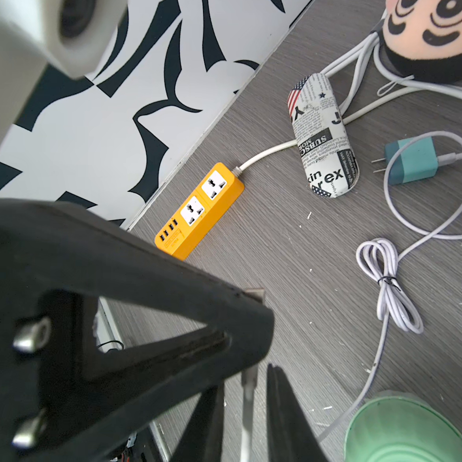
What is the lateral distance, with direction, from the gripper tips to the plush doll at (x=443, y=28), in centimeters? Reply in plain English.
Centering the tool tip on the plush doll at (x=443, y=28) calls for a sideways translation of 18.5 centimeters right.
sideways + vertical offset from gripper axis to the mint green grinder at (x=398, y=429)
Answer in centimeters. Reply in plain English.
To line the gripper up with the mint green grinder at (x=398, y=429) in its own frame, it should move 9.5 centimeters right and 9.8 centimeters down.
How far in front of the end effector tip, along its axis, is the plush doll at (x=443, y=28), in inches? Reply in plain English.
The axial distance from the jaws to the plush doll at (x=443, y=28) is 9.9 inches.
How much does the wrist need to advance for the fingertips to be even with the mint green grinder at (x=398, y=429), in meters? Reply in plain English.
The forward offset of the mint green grinder at (x=398, y=429) from the gripper's fingertips along the gripper's pointing direction is 0.037 meters.
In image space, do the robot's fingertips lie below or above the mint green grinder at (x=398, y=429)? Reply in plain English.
In the picture, the robot's fingertips are above the mint green grinder at (x=398, y=429).
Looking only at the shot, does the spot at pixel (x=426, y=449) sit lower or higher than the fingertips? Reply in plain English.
The spot at pixel (x=426, y=449) is lower in the shot.
